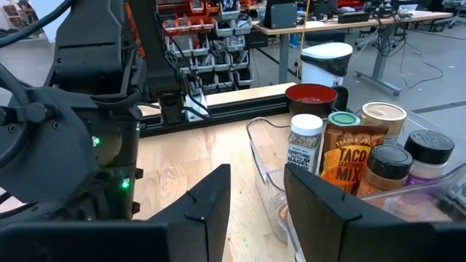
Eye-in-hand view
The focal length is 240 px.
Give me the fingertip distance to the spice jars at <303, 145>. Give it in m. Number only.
0.251
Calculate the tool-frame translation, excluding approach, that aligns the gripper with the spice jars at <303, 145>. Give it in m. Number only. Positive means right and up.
0.091, -0.083
